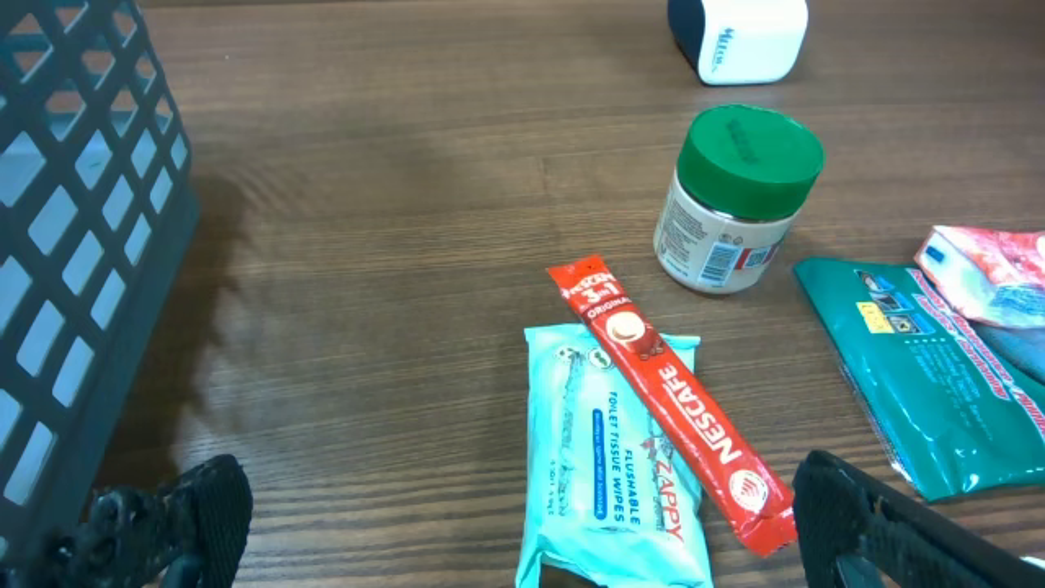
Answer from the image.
Rotating the picture 90 degrees counterclockwise, which would sit farther right, the mint wipes packet seen at 952,402 or the green-lidded jar?
Answer:
the mint wipes packet
Suppose the picture is spun 180°: on which side of the mint wipes packet seen at 952,402 does the red stick packet seen at 748,492 land, right or left?
Answer:
right
For the longest reach from an image edge to the green-lidded jar, should the arm enter from the left or right edge?
Answer:
left
If the green-lidded jar were nudged away from the picture's centre line, which way would it travel, right or left?
Answer:
right
Sliding a ruler held flat across the picture from its top edge downward, which of the red stick packet seen at 748,492 or the green-lidded jar does the ruler reach first?
Answer:
the green-lidded jar
After a horizontal flip of the picture, would the red stick packet seen at 748,492 sit further to the right or left than the mint wipes packet seen at 952,402?
Answer:
right
